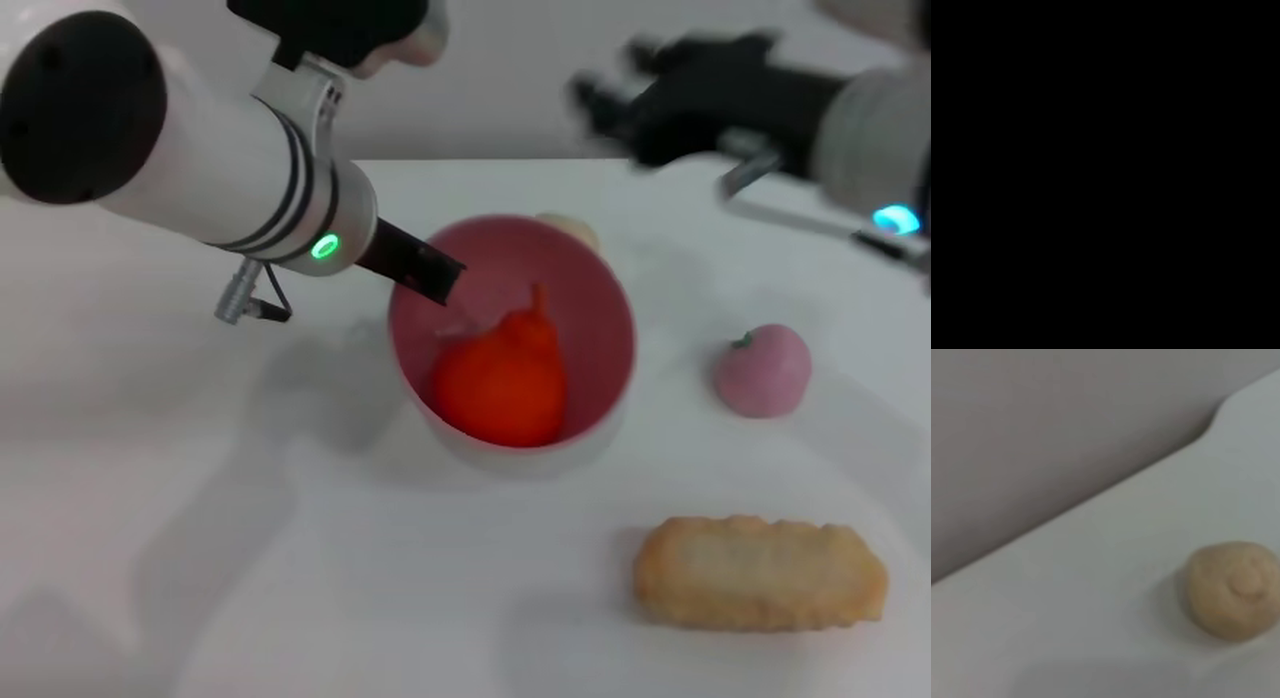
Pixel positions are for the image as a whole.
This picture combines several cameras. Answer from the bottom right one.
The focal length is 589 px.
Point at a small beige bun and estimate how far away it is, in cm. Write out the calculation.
Location: (1236, 588)
Edges: (1225, 542), (1245, 640)
Size in pixels = √((1245 − 1225)² + (640 − 542)²) = 100 px
Real size ≈ 5.8 cm
Distance from the camera = focal length × real size ÷ size in pixels = 589 × 5.8 ÷ 100 = 34.2 cm
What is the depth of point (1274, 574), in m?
0.330
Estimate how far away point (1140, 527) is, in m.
0.403
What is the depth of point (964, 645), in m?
0.356
